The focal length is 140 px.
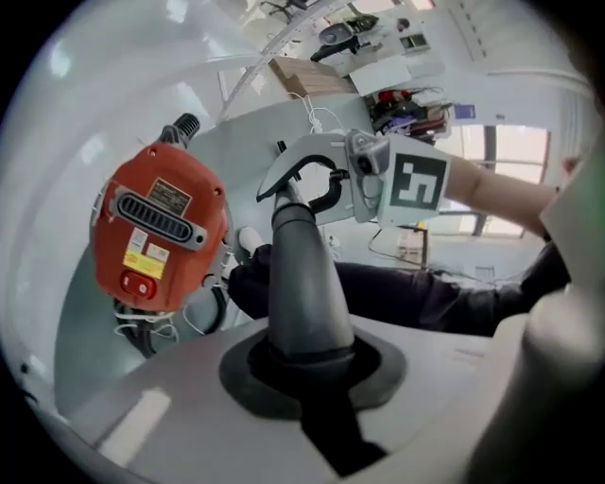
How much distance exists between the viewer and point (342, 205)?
0.527 feet

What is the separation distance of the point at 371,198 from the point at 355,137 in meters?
0.07

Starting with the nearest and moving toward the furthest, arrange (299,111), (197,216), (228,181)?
(197,216), (228,181), (299,111)

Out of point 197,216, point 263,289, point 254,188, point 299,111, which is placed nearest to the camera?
point 197,216

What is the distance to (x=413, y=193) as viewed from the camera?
0.368 ft

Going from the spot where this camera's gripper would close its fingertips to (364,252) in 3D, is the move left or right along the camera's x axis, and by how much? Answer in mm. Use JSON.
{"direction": "right", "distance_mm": 706}

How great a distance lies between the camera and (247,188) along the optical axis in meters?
0.67

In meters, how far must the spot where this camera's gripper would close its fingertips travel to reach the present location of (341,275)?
0.26

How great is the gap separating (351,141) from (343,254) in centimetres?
127.7

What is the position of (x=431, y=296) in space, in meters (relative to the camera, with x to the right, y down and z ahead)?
(0.262, 0.115, 0.230)

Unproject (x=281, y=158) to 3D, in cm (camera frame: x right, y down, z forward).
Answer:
(-2.6, -8.5, 13.1)

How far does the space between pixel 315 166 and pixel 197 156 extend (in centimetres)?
80.3

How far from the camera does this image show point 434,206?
0.362ft

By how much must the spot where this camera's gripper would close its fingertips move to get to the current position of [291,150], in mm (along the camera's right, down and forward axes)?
(-23, -144, 17)

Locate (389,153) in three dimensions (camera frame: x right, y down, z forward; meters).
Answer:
(0.072, -0.077, 0.102)

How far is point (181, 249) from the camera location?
6.84 inches

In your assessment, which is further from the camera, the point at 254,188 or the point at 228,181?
the point at 254,188

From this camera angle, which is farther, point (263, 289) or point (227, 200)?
point (227, 200)

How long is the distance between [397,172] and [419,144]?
3.3cm

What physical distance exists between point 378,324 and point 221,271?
0.34 metres

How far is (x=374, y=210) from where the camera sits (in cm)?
15.8

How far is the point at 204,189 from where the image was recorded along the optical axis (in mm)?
188

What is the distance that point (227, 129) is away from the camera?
55.4cm

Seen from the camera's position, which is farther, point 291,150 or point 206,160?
point 206,160

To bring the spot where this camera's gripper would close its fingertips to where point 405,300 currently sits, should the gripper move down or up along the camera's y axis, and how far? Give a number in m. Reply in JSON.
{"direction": "down", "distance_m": 0.070}

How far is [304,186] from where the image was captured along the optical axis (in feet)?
3.15

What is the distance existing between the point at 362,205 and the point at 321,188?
1.01m
